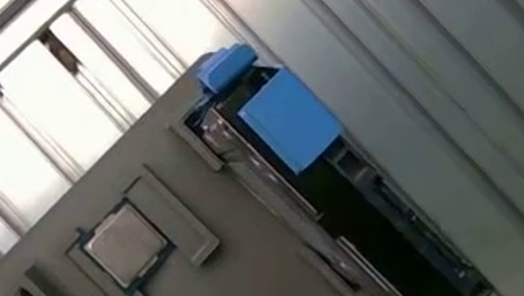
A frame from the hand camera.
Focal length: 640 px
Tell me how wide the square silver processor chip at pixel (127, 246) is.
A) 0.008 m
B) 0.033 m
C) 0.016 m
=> B) 0.033 m
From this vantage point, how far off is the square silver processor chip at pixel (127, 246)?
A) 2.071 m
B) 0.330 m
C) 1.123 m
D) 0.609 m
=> B) 0.330 m
